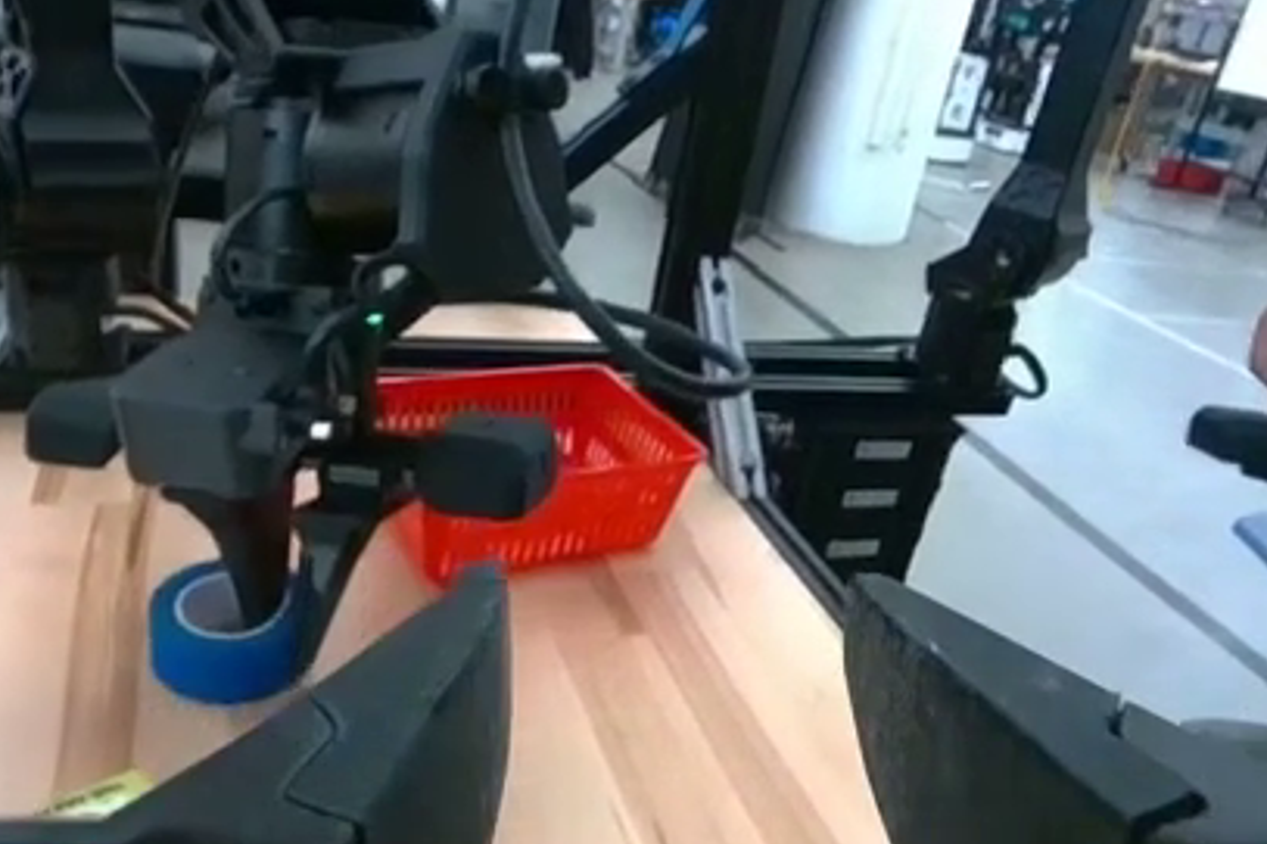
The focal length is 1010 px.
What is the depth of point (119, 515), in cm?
46.5
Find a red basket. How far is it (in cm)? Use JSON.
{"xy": [633, 471], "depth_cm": 48.0}
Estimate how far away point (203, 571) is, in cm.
38.8
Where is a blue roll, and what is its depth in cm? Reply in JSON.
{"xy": [225, 668], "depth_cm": 36.4}
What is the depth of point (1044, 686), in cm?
7.7
